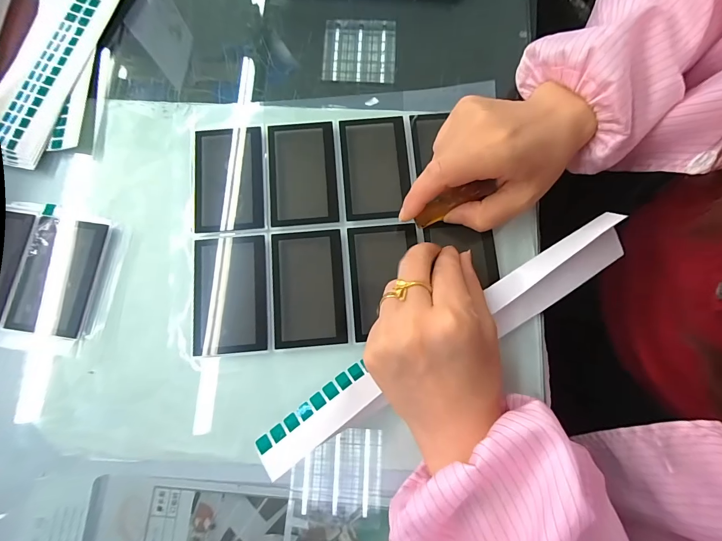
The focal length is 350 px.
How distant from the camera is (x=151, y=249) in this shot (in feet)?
0.88

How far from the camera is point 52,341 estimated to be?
254 mm

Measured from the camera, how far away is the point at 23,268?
10.36 inches

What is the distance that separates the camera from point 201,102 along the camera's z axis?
29.1 cm

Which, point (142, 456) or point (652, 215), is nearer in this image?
point (142, 456)

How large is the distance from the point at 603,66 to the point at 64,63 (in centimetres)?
41.0

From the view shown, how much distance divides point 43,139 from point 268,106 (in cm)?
18.1

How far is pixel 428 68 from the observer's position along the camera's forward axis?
45.8 cm

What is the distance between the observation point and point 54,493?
0.24 m

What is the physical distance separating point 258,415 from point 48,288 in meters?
0.18

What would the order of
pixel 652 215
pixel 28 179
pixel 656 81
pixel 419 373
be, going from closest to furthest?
pixel 419 373 < pixel 656 81 < pixel 28 179 < pixel 652 215

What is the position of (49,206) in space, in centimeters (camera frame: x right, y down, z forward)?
(-24.0, -5.0, 27.1)

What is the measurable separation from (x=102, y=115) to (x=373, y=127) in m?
0.23

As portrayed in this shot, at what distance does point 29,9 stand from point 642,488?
0.74 metres

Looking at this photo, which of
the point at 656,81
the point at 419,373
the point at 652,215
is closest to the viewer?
the point at 419,373

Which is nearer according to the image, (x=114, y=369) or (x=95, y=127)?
(x=114, y=369)

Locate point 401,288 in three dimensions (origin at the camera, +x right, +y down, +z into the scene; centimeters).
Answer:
(2.3, 1.0, 19.8)

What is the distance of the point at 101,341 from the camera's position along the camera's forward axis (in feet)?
0.84

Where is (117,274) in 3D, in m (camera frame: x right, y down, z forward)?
(-0.184, 0.003, 0.265)

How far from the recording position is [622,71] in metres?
0.21

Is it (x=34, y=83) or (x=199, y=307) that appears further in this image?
(x=34, y=83)

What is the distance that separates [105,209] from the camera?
27.3cm

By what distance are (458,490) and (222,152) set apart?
27.9cm
